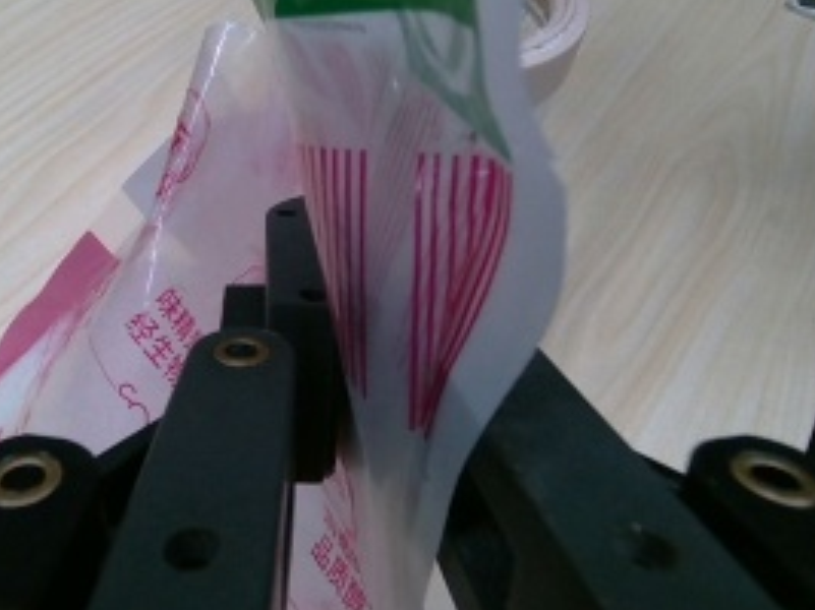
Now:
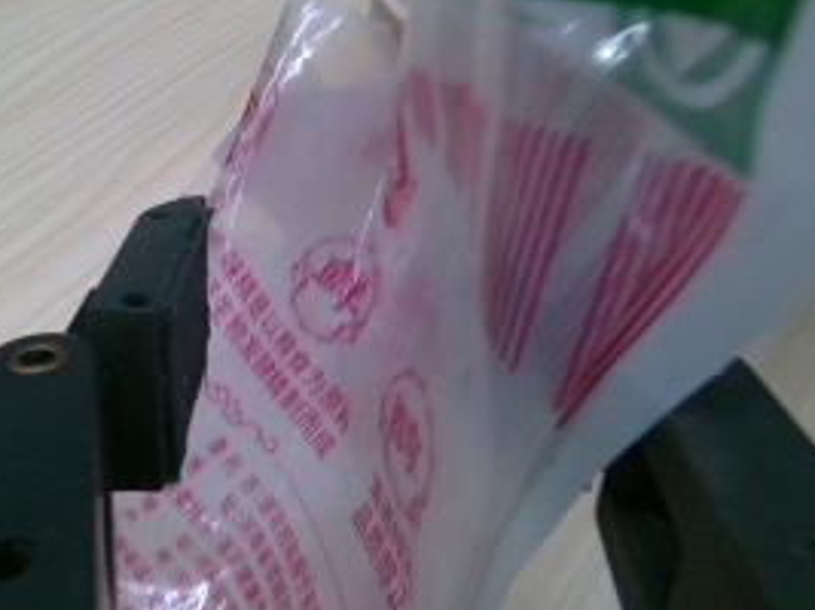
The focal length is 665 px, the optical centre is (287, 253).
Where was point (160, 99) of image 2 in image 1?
[77, 102]
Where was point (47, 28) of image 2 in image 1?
out of view
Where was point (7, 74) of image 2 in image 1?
out of view
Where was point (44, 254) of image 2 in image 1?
out of view
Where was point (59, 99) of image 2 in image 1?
out of view
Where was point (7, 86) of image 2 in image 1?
out of view
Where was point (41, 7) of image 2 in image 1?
out of view
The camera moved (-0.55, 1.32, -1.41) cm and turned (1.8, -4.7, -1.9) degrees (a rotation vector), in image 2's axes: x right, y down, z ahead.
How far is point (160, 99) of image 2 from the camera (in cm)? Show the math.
Same point in image 1: (77, 102)
Lens distortion: small
Corrected for the turn = (77, 102) rotated by (-1.8, 4.7, 1.9) degrees = (141, 121)
Disparity in y = 121 - 99 = 22 px
Pixels from centre = 121 - 253 = -132 px
Depth = (focal length * move down - pixels from centre * move ahead) / disparity = (665 * 1.32 - (-132) * (-1.41)) / 22 = (877.8 - 186.12) / 22 = 691.68 / 22 = 31.4 cm
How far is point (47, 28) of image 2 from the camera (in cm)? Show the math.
Same point in image 1: out of view, so can't triangulate
Depth ~ 34.4 cm
